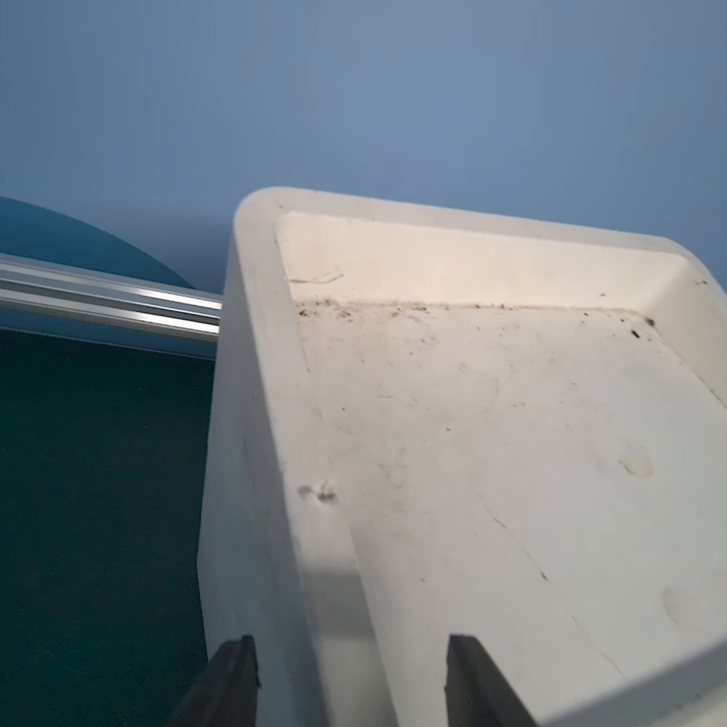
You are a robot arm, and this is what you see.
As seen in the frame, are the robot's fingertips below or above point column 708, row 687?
above
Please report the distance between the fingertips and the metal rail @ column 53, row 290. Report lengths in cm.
roughly 37.1 centimetres
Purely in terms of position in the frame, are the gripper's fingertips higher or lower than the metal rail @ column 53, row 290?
lower
